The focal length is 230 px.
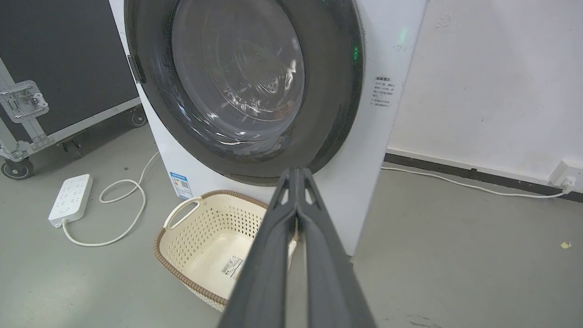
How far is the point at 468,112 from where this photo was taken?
31.34 inches

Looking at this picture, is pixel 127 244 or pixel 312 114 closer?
pixel 312 114

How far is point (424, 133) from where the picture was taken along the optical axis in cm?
89.8

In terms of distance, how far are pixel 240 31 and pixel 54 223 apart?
877mm

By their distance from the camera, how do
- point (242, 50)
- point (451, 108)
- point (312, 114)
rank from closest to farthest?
point (312, 114)
point (242, 50)
point (451, 108)

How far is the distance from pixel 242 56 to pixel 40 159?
4.261 feet

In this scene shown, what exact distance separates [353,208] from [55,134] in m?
1.202

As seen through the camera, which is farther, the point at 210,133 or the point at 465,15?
the point at 465,15

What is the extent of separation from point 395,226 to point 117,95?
138.0cm

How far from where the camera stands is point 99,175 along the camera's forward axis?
95.2cm

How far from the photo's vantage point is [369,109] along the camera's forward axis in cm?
37.9

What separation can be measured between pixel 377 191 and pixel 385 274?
1.104ft

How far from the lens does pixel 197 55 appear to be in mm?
487

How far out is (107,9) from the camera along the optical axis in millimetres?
947

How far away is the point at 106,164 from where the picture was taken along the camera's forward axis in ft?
3.344

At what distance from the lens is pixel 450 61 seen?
741mm

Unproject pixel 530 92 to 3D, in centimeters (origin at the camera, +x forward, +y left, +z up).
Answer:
(69.7, -78.2, 23.6)

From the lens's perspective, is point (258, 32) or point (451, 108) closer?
point (258, 32)

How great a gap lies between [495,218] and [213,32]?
1.016 meters

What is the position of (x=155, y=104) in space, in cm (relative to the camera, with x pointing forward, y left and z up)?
(53.0, 32.3, 14.2)

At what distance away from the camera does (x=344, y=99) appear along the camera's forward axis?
345 millimetres

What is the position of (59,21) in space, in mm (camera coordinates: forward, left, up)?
(802, 889, 546)

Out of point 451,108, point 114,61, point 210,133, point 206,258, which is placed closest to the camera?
point 210,133
